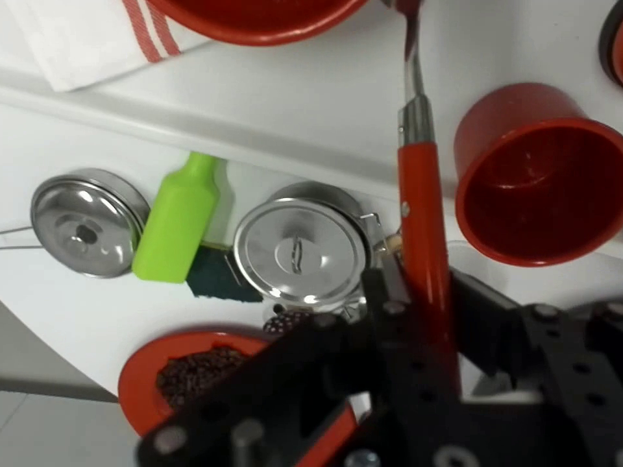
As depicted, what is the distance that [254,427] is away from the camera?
87 millimetres

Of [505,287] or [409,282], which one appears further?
[505,287]

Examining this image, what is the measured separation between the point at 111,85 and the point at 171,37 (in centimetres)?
6.3

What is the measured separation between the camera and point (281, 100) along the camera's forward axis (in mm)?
320

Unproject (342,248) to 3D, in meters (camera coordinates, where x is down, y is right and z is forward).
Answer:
(0.010, 0.021, 0.326)

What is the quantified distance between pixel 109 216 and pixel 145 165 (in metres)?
0.049

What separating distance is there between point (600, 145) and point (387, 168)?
131 millimetres

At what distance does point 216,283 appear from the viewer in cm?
41.1

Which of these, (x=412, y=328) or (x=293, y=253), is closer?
(x=412, y=328)

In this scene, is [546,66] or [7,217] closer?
[546,66]

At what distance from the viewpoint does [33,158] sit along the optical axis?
384 mm

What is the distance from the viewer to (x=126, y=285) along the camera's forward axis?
445 mm

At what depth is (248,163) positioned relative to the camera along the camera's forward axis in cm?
33.4

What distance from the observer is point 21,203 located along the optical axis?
412mm

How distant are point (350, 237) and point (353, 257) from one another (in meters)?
0.015

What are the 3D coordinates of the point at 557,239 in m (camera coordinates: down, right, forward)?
(0.004, 0.140, 0.267)

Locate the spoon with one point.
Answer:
(418, 195)

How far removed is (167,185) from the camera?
35.1cm
